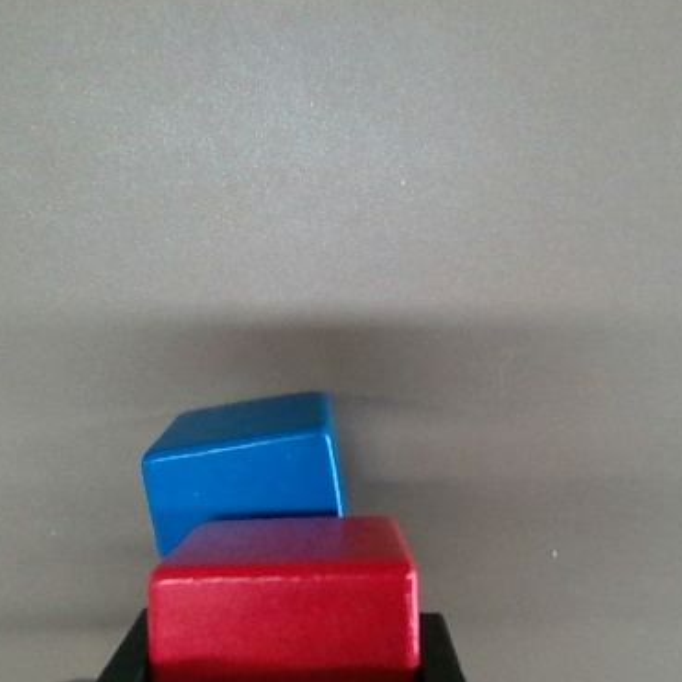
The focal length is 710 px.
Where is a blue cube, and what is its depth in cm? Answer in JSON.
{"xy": [243, 473], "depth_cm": 18.2}
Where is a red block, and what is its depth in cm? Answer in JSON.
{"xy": [285, 666], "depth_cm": 13.5}
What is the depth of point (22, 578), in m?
0.235
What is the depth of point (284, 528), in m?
0.167
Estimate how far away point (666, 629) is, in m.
0.249
